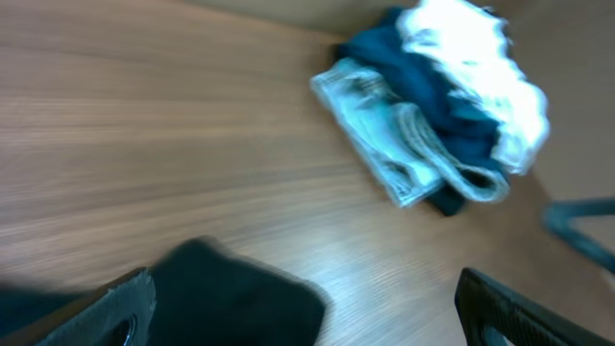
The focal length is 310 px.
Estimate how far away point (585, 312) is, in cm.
48.2
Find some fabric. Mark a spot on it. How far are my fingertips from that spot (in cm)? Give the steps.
Where the fingertips would meet: pixel (305, 284), depth ≈ 9.5 cm
Fabric: pixel (464, 126), depth ≈ 35.4 cm
Ahead = object depth - fingertip depth = 35.4 - 9.5 = 25.9 cm
Right of the fingertips ≈ 17.9 cm
Down from the fingertips ≈ -8.8 cm
Straight-line distance = √(ahead² + right² + down²) = √(25.9² + 17.9² + (-8.8)²) = 32.7 cm
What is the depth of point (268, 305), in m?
0.236
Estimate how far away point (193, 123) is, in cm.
28.5
